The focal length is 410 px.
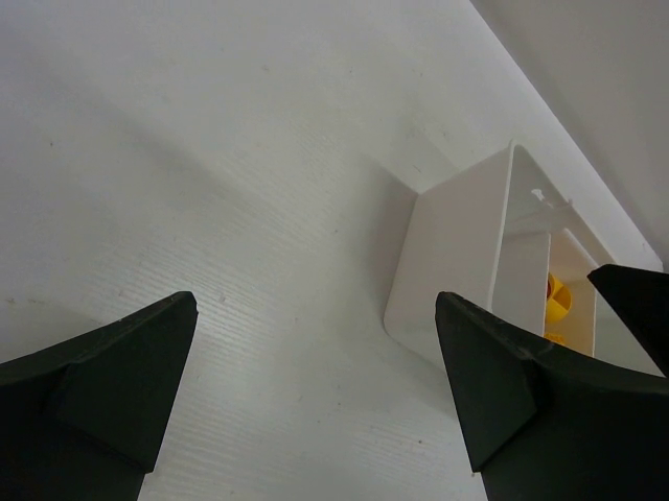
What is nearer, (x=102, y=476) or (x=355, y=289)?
(x=102, y=476)

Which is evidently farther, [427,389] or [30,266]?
[427,389]

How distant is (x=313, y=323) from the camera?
9.83 inches

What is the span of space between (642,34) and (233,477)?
62.1 cm

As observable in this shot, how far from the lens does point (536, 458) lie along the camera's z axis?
0.253 feet

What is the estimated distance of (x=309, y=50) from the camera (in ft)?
0.954

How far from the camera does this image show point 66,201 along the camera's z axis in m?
0.179

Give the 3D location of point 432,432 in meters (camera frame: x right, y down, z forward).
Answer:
(0.070, 0.129, 0.298)

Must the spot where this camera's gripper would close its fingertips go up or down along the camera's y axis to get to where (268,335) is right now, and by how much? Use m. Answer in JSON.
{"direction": "down", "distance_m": 0.028}

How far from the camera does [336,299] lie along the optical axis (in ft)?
0.868

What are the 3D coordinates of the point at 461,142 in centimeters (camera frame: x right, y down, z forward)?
(12.1, -11.1, 39.7)

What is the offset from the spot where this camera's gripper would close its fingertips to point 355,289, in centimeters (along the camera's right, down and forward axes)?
(1.9, 0.6, 12.7)

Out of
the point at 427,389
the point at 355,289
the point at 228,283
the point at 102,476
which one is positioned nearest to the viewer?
the point at 102,476

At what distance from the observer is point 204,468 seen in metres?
0.195

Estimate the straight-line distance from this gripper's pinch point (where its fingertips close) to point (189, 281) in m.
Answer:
0.090

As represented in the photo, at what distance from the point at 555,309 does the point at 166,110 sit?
0.315 m

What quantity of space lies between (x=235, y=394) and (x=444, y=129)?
29.8cm

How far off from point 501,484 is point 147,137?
21.0 cm

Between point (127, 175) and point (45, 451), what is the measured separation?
15.5 cm

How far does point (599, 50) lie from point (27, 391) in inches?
25.41

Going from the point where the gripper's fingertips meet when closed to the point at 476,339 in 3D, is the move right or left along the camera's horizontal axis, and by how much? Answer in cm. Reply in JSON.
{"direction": "right", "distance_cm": 4.3}

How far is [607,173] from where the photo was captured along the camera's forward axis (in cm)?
67.0

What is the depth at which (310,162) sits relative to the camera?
0.272 metres

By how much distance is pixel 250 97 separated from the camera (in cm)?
25.1

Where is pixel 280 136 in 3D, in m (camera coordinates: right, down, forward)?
(-0.036, -0.077, 0.260)

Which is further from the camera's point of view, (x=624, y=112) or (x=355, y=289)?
(x=624, y=112)

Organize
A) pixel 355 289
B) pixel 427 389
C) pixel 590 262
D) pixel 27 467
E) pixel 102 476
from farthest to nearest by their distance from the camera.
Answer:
pixel 590 262 > pixel 427 389 > pixel 355 289 > pixel 102 476 > pixel 27 467
